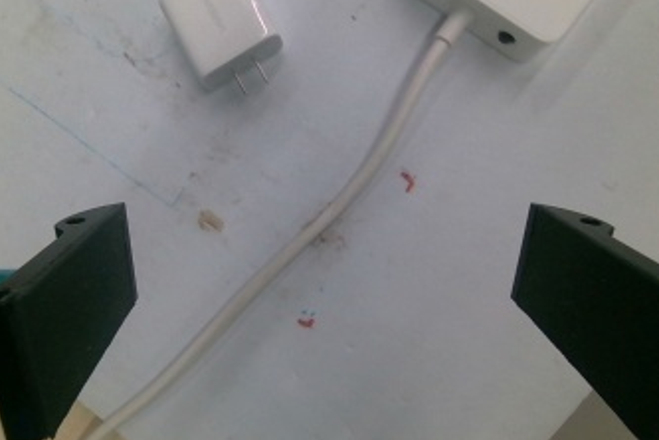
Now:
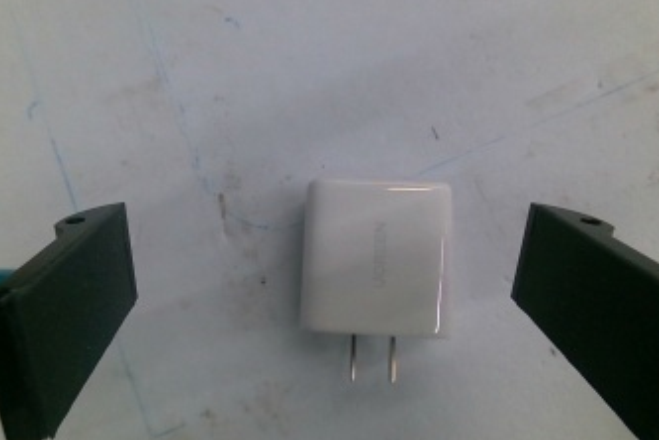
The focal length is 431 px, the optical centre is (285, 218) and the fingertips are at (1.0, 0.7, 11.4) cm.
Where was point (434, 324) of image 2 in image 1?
[263, 28]
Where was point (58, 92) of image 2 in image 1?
out of view
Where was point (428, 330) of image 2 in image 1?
[262, 34]
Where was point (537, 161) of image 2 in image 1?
out of view
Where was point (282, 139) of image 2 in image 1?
out of view
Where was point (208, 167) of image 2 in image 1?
[108, 43]
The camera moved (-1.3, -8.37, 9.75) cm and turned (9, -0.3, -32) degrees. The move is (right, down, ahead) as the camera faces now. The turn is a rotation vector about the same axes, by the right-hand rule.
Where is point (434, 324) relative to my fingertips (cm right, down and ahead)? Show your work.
In image 1: (263, 28)
Lens distortion: small
With the camera's turn undone = (263, 28) rotated by (-9, 0.3, 32) degrees = (347, 118)
Shift in y = 118 - 324 = -206 px
Pixels from centre = 118 - 218 = -100 px
Depth = (focal length * move down - pixels from centre * move ahead) / shift = (431 * (-8.37) - (-100) * 9.75) / (-206) = (-3607.47 - (-975)) / (-206) = -2632.47 / (-206) = 12.8 cm
Right of the camera = (x - centre x) * depth / focal length = (434 - 285) * 12.8 / 431 = 4.4 cm
Down from the camera = (y - centre y) * depth / focal length = (324 - 218) * 12.8 / 431 = 3.1 cm
From the fingertips = (right, down, depth) - fingertips = (4.4, 3.1, 12.8) - (1.0, 0.7, 11.4) = (3.4, 2.4, 1.4) cm
Between the fingers? no
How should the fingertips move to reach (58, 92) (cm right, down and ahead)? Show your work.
In image 1: out of view, so can't triangulate
Depth by eye ≈ 18.5 cm
Right of the camera = (x - centre x) * depth / focal length = (58 - 285) * 18.5 / 431 = -9.7 cm
Down from the camera = (y - centre y) * depth / focal length = (92 - 218) * 18.5 / 431 = -5.4 cm
From the fingertips = (right, down, depth) - fingertips = (-9.7, -5.4, 18.5) - (1.0, 0.7, 11.4) = (-10.7, -6.1, 7.1) cm
Between the fingers? no
